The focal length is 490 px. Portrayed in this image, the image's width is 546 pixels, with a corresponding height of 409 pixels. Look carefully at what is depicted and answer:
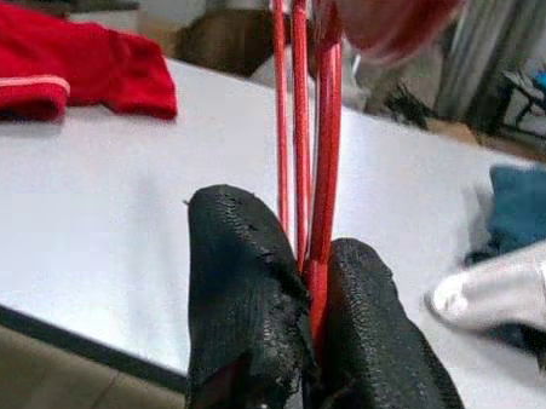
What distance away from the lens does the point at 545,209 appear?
425 mm

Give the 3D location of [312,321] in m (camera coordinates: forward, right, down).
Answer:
(0.072, 0.006, 0.017)

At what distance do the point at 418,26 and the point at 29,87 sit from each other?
49.4 cm

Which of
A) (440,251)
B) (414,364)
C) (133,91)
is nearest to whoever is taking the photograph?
(414,364)

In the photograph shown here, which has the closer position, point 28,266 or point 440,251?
point 28,266

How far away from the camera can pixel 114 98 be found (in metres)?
0.57

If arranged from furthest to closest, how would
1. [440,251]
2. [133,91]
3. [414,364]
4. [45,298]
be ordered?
[133,91]
[440,251]
[45,298]
[414,364]

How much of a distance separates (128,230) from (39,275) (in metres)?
0.08

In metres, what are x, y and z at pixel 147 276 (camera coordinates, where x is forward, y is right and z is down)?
(0.299, -0.076, 0.044)

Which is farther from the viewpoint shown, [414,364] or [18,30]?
[18,30]

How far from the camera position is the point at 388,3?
6.3 centimetres

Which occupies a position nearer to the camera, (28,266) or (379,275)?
(379,275)

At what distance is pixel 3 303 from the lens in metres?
0.25

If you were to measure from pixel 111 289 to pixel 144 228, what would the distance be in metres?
0.07

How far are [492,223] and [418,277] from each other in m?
0.11

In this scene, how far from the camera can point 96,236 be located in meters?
0.32

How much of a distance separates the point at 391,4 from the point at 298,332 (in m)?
0.04

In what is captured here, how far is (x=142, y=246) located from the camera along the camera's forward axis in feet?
1.07

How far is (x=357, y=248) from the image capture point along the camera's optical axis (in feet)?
0.27

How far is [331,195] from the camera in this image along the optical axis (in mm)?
78

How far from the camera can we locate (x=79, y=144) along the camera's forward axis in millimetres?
448

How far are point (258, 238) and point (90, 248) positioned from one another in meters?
0.26

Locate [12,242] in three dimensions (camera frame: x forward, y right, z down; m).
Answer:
(0.296, -0.157, 0.023)
